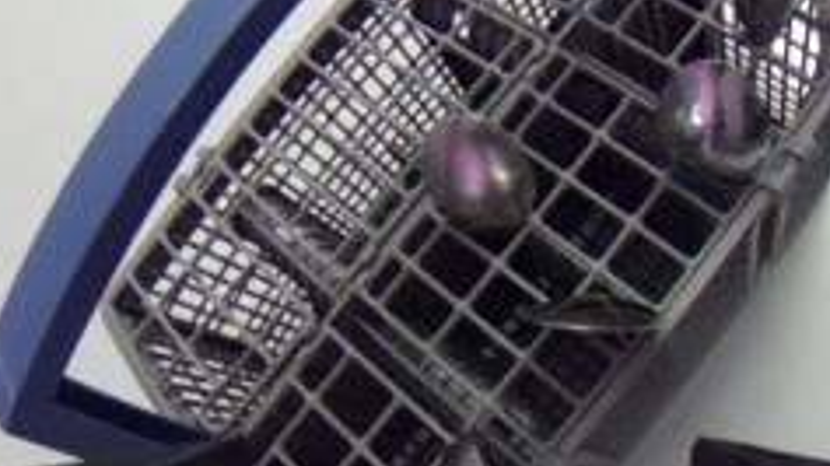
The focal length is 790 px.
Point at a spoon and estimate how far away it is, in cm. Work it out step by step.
Location: (709, 117)
Edges: (712, 61), (712, 166)
Span in pixels = 166 - 61 = 105 px
Actual span: about 2.6 cm
Depth = focal length * actual span / span in pixels = 790 * 2.6 / 105 = 19.6 cm
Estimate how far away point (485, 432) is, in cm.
19.5
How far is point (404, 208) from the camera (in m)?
0.216
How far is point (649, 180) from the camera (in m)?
0.204
